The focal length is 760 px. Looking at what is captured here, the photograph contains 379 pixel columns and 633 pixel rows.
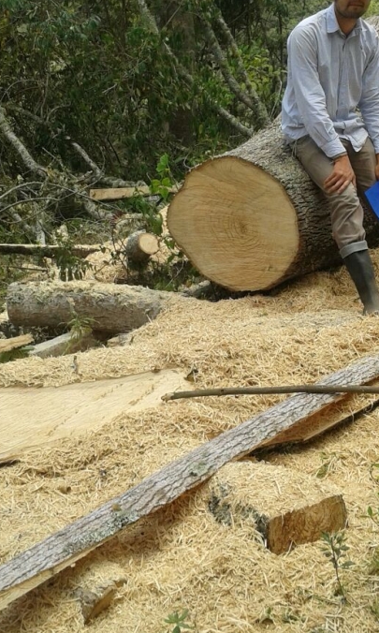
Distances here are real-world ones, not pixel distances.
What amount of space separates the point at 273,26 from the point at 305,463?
8.82m

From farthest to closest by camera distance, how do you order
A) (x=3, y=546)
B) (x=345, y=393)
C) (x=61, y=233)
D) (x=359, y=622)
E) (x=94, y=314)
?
(x=61, y=233)
(x=94, y=314)
(x=345, y=393)
(x=3, y=546)
(x=359, y=622)

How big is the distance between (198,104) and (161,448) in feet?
20.1

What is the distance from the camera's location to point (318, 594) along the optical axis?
213 cm

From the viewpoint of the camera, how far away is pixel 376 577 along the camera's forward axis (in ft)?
7.11

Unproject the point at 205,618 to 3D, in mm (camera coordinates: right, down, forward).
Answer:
(43, 819, 2078)

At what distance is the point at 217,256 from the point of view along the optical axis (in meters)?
4.56

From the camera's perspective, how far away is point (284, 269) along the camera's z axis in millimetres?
4321

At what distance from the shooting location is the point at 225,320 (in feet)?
13.3

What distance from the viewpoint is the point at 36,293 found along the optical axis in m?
4.72

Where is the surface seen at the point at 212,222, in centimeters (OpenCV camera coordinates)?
(14, -56, 451)

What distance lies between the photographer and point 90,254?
6111 mm

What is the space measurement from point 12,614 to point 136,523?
0.46m

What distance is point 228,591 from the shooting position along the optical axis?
2.15 metres

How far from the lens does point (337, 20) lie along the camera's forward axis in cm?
400

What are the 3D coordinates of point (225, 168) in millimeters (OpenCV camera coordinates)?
(209, -851, 4341)

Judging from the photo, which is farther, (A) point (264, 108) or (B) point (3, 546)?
(A) point (264, 108)

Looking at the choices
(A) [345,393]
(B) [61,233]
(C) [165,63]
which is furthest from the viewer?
(C) [165,63]

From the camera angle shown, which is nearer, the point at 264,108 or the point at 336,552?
the point at 336,552

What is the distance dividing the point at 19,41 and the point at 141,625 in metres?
7.68

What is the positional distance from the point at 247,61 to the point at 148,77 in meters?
1.33

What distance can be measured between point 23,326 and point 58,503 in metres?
2.41

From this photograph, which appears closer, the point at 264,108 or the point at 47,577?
the point at 47,577
